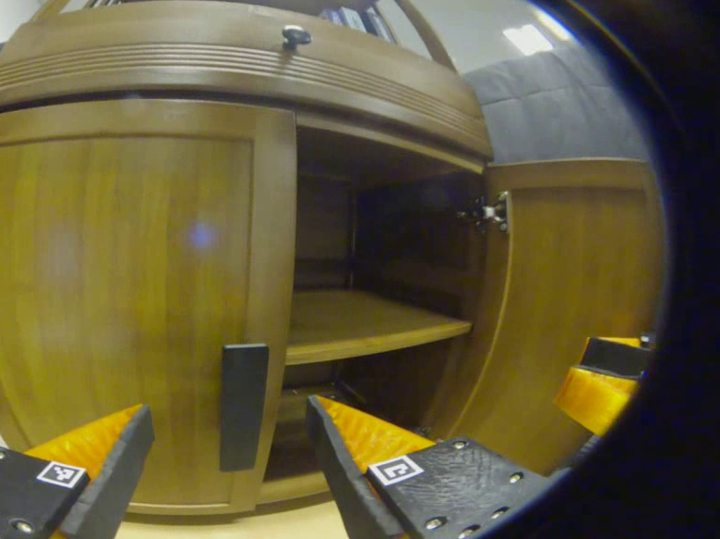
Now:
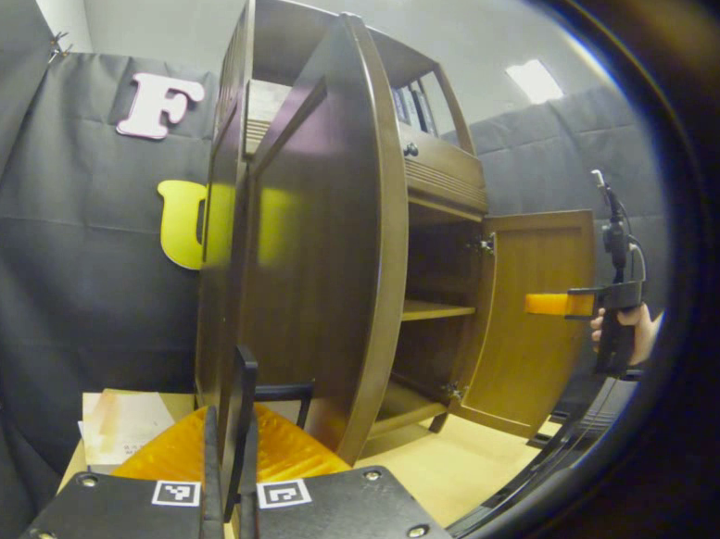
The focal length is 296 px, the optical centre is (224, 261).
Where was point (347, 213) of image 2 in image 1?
moved
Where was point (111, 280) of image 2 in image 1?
hidden
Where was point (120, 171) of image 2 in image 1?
hidden
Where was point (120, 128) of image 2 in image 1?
hidden
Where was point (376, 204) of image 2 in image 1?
moved
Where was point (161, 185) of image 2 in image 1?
hidden
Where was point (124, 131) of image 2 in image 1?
hidden
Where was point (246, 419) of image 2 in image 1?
on the gripper
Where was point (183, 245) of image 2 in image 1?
hidden
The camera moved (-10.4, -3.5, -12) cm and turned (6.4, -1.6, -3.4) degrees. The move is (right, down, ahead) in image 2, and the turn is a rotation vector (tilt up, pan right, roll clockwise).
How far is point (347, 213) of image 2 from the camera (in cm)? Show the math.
In image 1: it moved, so can't triangulate
Depth by eye: about 12.2 cm
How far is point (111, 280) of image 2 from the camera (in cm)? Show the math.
In image 1: hidden, so can't triangulate
Depth by eye: about 66.5 cm
